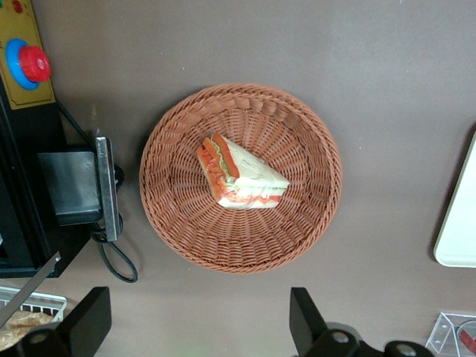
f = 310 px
The forward offset of the sandwich from the gripper's fingertips along the gripper's pointing direction is 0.20 meters.
The planar move that aligns the end effector with the sandwich is 0.03 meters right and 0.04 meters up.
The remaining forward travel before the fingers are even with the round wicker basket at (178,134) is 0.30 meters.
The lateral move that lines the hand up with the round wicker basket is 0.06 meters left.
